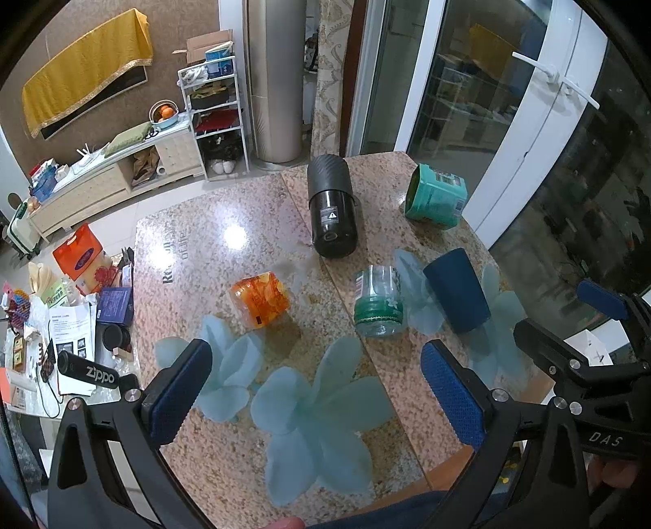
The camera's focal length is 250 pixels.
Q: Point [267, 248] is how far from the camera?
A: Around 40.5 centimetres
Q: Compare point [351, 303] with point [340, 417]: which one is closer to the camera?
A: Point [340, 417]
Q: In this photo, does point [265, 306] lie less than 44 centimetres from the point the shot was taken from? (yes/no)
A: Yes
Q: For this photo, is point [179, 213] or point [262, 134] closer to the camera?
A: Point [179, 213]
